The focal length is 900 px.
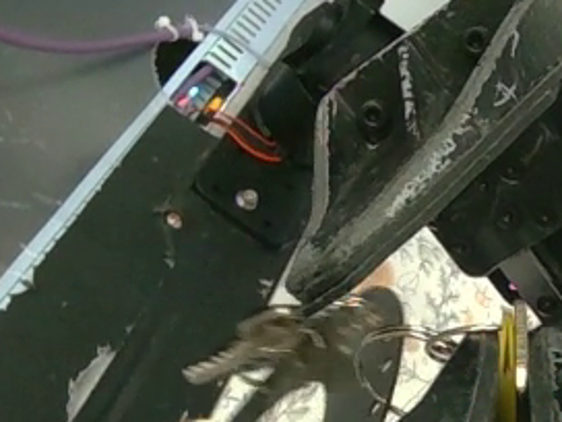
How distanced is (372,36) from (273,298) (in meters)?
0.180

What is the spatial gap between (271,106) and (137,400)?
0.229 m

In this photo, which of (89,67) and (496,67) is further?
(89,67)

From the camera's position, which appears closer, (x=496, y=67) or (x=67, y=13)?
(x=496, y=67)

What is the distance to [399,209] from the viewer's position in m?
0.156

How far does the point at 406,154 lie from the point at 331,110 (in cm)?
2.5

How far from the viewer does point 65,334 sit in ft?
1.682

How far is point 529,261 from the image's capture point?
220mm

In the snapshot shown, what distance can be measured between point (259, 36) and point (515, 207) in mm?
526

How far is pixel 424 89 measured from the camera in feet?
0.659

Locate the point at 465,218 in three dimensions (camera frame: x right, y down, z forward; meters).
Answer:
(0.045, 0.002, 0.218)

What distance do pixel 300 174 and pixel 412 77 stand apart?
445 mm

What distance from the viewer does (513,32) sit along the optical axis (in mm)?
167

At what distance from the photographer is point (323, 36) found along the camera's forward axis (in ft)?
1.847

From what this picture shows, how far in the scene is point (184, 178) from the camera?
607 millimetres

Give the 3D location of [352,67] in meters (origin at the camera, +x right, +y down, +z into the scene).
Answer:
(0.044, -0.087, 0.554)

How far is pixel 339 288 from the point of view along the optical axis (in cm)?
15.5

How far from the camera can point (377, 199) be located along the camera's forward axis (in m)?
0.164

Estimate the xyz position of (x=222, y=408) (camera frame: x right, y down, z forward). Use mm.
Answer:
(-31, 114, 537)

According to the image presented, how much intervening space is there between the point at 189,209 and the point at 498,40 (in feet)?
1.424
